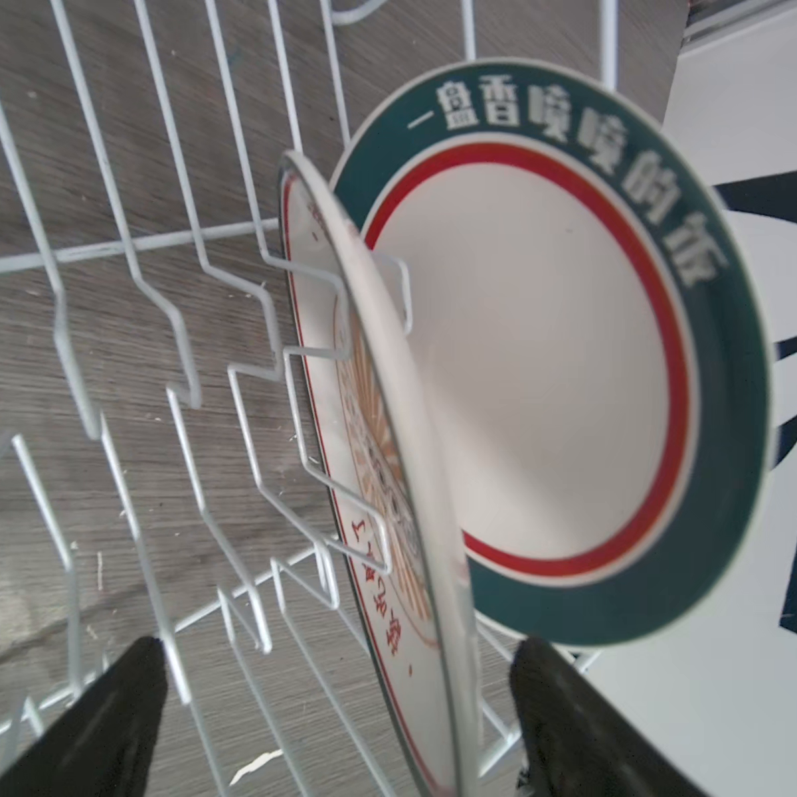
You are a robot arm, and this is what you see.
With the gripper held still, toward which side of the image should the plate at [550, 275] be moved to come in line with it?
Left.
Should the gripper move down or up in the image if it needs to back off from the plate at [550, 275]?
Down.
